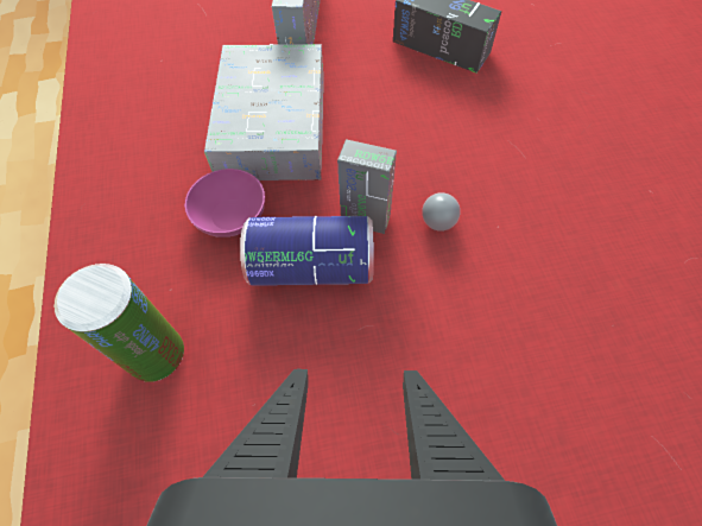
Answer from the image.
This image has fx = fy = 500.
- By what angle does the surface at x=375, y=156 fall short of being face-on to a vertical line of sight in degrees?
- 0°
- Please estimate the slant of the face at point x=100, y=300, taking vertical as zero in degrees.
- 90°
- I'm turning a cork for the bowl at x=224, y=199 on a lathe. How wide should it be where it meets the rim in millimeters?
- 79 millimeters
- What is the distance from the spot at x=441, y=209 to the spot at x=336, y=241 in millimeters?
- 120 millimeters
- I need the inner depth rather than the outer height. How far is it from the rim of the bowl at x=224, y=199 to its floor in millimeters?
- 27 millimeters
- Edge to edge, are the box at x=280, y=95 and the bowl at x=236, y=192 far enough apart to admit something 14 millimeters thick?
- no
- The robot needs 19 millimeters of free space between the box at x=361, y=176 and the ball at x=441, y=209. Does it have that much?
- yes
